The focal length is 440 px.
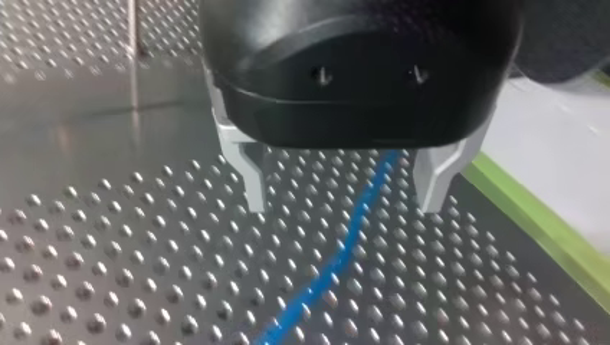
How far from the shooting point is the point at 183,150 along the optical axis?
0.32 m

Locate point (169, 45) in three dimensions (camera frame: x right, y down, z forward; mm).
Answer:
(-132, -132, 410)

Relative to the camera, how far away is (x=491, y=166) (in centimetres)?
40.6

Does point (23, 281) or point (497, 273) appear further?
point (497, 273)

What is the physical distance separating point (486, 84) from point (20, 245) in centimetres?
25.1

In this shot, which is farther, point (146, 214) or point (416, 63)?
point (146, 214)

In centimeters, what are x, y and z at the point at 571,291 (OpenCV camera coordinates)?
(19.0, 7.7, 31.9)

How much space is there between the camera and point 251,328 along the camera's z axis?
0.778ft

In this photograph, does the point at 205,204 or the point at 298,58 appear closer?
the point at 298,58

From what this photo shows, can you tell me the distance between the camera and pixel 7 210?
250 millimetres

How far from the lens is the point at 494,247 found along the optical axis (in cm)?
33.0

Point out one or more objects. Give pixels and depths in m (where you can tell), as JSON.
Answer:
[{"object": "green tape", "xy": [547, 222], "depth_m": 0.369}, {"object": "blue cable", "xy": [338, 255]}]

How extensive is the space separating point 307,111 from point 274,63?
0.47 inches

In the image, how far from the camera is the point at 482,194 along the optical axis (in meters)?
0.37

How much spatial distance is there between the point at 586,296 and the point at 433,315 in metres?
0.13

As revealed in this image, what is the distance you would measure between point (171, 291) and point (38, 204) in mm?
97

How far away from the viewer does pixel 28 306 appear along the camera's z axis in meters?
0.22

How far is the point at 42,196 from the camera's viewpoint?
262mm
